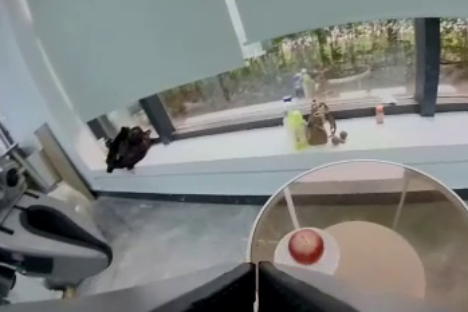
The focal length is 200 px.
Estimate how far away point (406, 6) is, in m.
0.599
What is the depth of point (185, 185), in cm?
137.3
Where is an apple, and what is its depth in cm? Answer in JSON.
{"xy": [306, 247], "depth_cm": 41.9}
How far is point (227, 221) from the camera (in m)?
1.301
